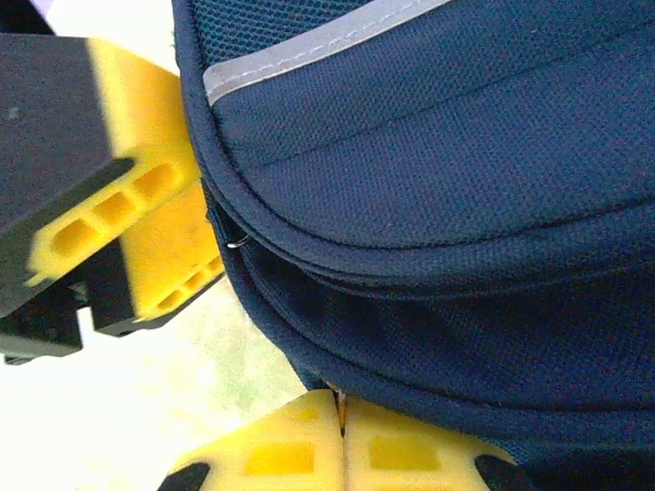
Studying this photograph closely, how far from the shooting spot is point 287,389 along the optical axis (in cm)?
21.6

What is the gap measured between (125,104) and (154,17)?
291 mm

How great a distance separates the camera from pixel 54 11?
1.298ft

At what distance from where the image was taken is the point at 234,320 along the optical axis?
0.24 m

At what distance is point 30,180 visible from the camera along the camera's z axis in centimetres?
8.8

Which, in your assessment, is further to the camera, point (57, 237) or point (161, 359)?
point (161, 359)

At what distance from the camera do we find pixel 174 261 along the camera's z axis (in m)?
0.15

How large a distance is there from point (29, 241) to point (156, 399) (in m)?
0.19

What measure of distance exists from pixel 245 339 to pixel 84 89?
16.3 centimetres

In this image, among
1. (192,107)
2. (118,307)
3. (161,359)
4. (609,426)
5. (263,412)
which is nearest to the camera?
(609,426)

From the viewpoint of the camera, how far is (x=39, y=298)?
13.0 cm

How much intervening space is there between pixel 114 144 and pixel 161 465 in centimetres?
21.2

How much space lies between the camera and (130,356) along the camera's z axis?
266mm

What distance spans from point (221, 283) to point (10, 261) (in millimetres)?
158

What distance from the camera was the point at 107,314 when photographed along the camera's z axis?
153 millimetres

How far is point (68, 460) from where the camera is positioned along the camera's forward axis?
0.27 metres

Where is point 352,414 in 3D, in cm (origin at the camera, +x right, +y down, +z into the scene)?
(0.4, 3.0, 7.7)

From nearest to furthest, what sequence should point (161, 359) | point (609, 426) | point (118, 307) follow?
point (609, 426), point (118, 307), point (161, 359)

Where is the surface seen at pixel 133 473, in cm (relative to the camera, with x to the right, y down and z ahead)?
(-11.1, 13.1, 24.5)

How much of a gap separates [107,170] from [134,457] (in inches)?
8.62

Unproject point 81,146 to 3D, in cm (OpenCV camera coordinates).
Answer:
(-5.2, -2.1, 9.1)

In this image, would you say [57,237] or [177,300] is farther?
[177,300]

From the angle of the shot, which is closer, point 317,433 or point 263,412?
point 317,433
